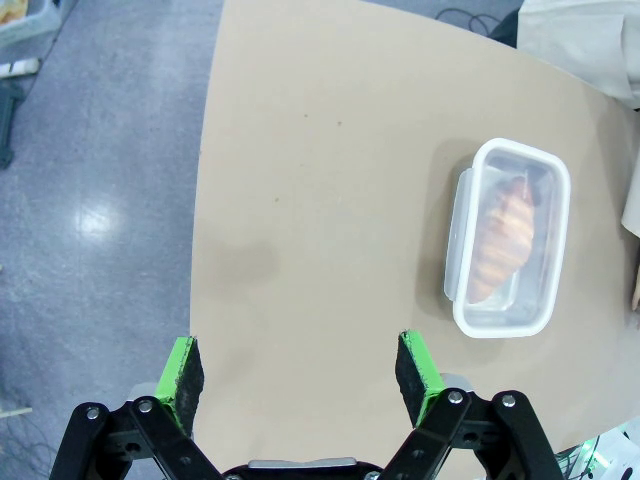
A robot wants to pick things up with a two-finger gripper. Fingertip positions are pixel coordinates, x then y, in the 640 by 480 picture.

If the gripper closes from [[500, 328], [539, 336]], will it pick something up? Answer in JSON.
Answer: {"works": false, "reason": "finger_hits_object"}

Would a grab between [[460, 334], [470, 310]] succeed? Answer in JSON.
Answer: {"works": true}

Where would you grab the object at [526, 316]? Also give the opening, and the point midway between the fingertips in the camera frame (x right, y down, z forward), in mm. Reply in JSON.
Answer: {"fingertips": [[511, 172], [516, 136]], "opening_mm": 43, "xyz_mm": [220, -102, 362]}

